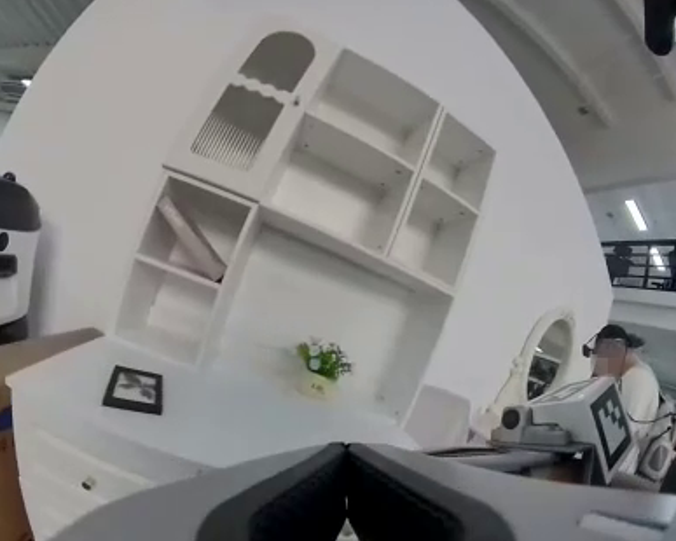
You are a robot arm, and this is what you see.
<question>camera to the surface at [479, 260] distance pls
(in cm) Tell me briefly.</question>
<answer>Looking through the camera, the surface at [479, 260] is about 123.7 centimeters away.</answer>
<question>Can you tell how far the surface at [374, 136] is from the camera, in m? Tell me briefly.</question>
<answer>The camera sees the surface at [374, 136] at a depth of 1.114 meters.</answer>
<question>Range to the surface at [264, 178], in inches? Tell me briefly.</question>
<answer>The distance from the camera to the surface at [264, 178] is 29.0 inches.</answer>
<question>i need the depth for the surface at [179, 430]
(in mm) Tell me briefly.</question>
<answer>From the lens, the surface at [179, 430] is about 400 millimeters away.</answer>
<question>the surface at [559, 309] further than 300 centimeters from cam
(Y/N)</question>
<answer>N</answer>
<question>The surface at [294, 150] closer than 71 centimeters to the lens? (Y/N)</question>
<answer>N</answer>
